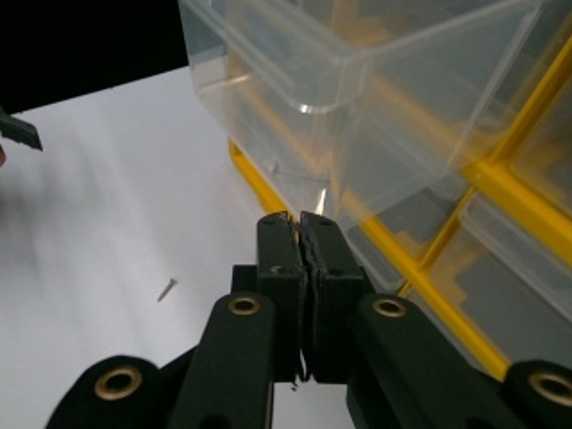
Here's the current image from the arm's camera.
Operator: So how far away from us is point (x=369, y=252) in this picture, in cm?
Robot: 28.4
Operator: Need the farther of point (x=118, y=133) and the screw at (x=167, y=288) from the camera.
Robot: point (x=118, y=133)
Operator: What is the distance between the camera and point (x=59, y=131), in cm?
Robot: 48.7
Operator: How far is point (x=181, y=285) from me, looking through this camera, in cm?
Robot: 36.8
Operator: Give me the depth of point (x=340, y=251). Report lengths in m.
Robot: 0.085
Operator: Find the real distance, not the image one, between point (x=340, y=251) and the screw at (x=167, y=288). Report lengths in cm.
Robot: 31.1
